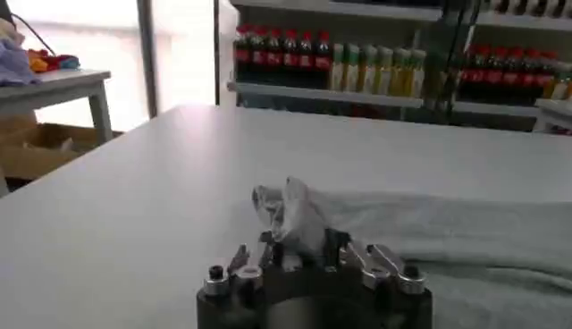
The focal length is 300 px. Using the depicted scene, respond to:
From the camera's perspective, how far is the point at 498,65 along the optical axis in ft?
4.20

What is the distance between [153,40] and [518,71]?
200.9 cm

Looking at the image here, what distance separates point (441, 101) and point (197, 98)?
1484mm

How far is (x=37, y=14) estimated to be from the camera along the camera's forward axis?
6.170 ft

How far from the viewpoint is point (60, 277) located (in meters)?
0.18

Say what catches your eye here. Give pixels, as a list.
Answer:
- shirt (446, 237)
- grey cloth (290, 214)

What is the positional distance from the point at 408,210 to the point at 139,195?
0.25 metres

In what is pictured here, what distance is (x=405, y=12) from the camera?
3.948 feet

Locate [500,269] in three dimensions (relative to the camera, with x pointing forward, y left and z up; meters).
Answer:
(0.212, -0.155, -0.073)

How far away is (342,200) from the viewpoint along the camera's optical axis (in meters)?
0.27

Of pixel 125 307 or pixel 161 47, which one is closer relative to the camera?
pixel 125 307

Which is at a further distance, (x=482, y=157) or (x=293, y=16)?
(x=293, y=16)

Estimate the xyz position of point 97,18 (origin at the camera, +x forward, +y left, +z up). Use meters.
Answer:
(1.868, 1.208, 0.959)

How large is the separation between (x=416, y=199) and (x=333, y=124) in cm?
30.4

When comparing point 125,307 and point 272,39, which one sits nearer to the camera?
point 125,307

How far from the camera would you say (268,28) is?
1388mm

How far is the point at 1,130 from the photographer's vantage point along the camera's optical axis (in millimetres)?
1877

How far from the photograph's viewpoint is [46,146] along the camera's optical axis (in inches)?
80.10
